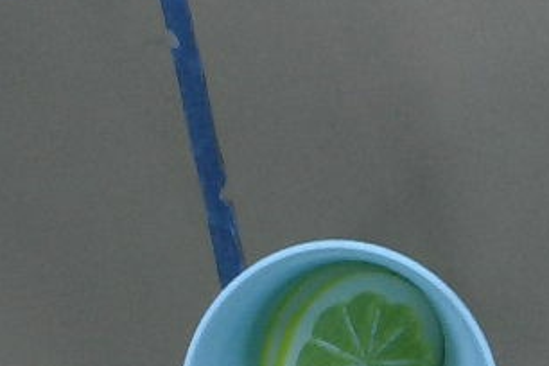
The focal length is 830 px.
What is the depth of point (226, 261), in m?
0.30
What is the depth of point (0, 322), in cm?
30.8
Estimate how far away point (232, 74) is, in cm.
30.8
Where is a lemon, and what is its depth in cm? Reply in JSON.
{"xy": [352, 350], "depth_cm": 25.4}
